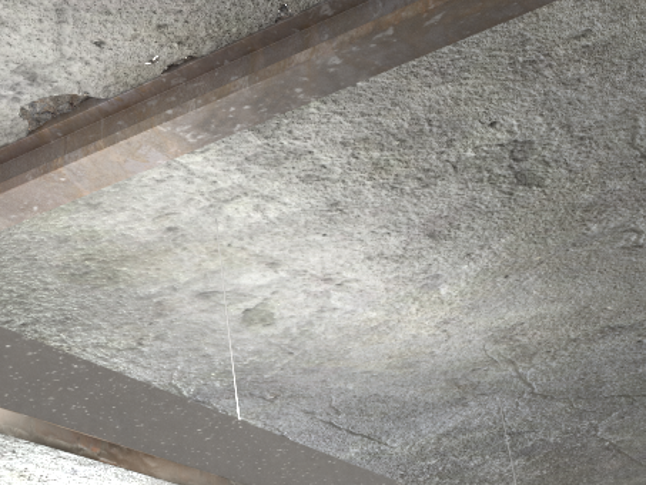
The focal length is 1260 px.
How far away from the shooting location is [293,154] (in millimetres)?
2158

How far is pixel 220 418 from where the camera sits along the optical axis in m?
2.04

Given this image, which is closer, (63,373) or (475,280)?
(63,373)

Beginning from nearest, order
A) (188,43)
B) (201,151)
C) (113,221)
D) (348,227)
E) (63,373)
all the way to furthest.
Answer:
(63,373) < (188,43) < (201,151) < (113,221) < (348,227)

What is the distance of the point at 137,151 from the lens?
1.89 m

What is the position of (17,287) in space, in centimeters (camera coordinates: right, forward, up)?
(-61, 248, -9)

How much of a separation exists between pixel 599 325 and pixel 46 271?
1417 mm

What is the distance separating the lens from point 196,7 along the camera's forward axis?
1.74 m

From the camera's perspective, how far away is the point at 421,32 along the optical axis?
5.65 feet

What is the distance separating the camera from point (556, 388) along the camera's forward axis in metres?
3.59

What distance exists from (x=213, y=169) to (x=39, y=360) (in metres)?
0.61

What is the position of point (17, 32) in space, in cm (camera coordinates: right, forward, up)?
(-42, 173, 29)

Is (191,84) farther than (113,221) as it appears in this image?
No

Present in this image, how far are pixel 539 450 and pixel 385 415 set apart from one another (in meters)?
0.80

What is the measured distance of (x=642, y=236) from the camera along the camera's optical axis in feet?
8.83

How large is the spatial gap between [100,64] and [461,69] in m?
0.56

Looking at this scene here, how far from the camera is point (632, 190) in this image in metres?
2.48

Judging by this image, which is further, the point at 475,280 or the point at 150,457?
the point at 475,280

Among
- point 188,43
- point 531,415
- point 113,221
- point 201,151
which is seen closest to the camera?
point 188,43

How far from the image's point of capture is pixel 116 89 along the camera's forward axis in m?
1.89

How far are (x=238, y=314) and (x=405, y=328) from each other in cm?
44

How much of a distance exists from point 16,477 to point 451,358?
4.57 feet

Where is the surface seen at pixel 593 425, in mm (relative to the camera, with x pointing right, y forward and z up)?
(839, 4010, -573)
